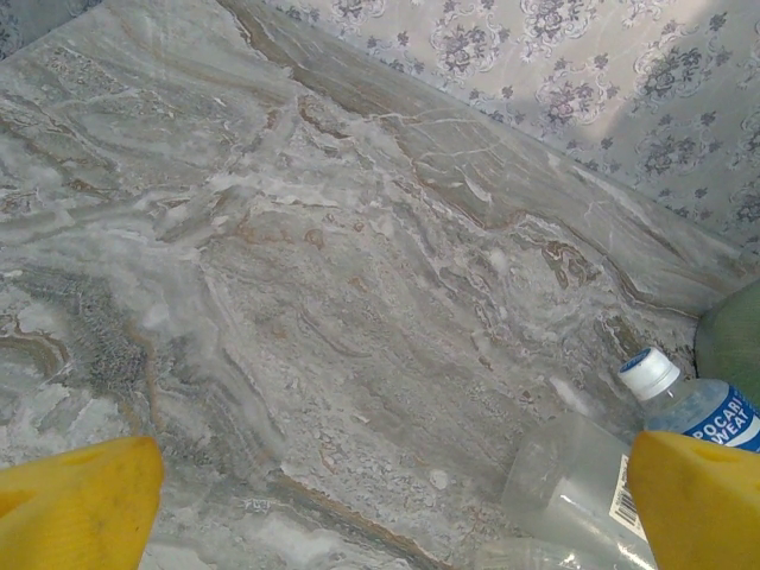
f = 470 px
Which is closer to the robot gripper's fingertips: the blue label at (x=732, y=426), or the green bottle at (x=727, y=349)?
the blue label
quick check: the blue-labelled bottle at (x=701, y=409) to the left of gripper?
no
